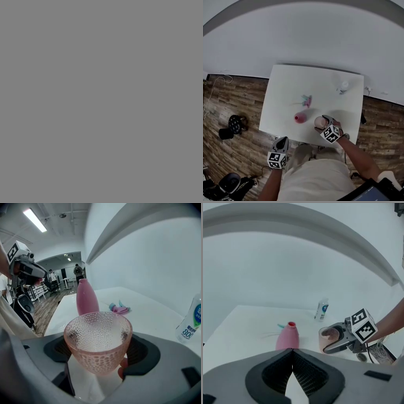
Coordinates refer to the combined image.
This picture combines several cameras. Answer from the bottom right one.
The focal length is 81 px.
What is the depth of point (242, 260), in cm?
50.1
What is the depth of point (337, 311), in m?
0.846
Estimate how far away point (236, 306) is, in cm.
56.3
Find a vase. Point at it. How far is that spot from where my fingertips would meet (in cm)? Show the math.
Where the fingertips would meet: pixel (298, 346), depth ≈ 11.0 cm
Vase: pixel (288, 336), depth ≈ 23.4 cm
Forward = object depth - fingertip depth = 23.4 - 11.0 = 12.4 cm
Right of the fingertips ≈ -2.0 cm
Down from the fingertips ≈ 2.8 cm
Straight-line distance = √(forward² + right² + down²) = √(12.4² + (-2.0)² + 2.8²) = 12.9 cm
